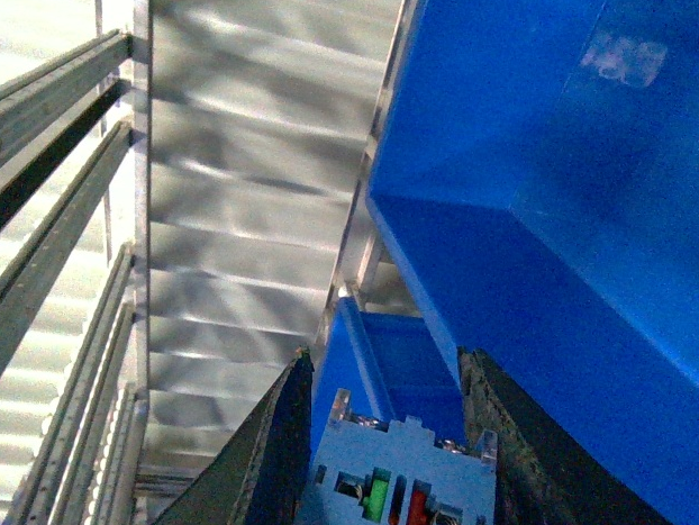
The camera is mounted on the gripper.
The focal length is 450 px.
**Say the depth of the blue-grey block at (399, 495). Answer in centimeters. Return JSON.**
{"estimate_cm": 7.3}

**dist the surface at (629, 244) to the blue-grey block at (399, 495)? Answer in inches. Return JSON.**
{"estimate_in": 14.2}

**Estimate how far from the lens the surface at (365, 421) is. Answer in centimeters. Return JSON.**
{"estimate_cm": 8.3}

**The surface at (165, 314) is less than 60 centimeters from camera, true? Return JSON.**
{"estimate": false}

